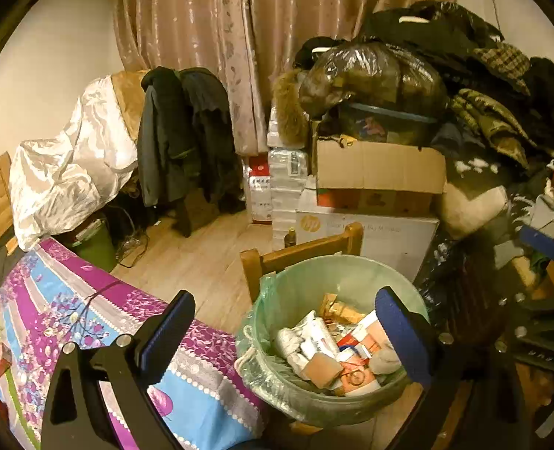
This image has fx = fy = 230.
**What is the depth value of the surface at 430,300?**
60.0 centimetres.

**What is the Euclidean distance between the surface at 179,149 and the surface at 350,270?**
100.0 centimetres.

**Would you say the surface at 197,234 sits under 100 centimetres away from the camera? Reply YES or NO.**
NO.

